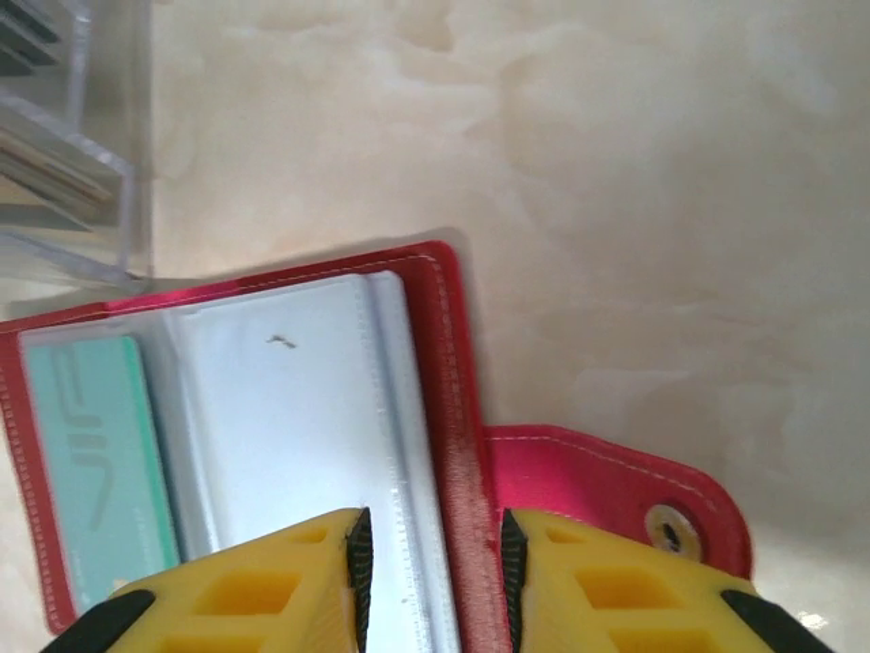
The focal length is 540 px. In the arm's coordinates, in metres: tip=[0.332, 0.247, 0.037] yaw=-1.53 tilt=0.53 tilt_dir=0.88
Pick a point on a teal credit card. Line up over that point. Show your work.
Teal credit card: at (89, 391)
Going straight down, the gripper lands at: (481, 485)
Gap right in the image ≈ -0.113 m
Gap up in the image ≈ 0.014 m
Image right, in the arm's axes = (cos(yaw), sin(yaw)) = (cos(-1.53), sin(-1.53)) = (0.041, -0.999)
Image up, in the arm's axes = (-sin(yaw), cos(yaw)) = (0.999, 0.041)
Move = gap right × image right + gap up × image up = -0.113 × (0.041, -0.999) + 0.014 × (0.999, 0.041) = (0.009, 0.113) m
Target = tip + move = (0.332, 0.247) + (0.009, 0.113) = (0.341, 0.360) m
Distance to move = √(0.009² + 0.113²) = 0.113 m
Lined up to begin with (within 0.02 m)? 0.113 ≥ 0.02, so no
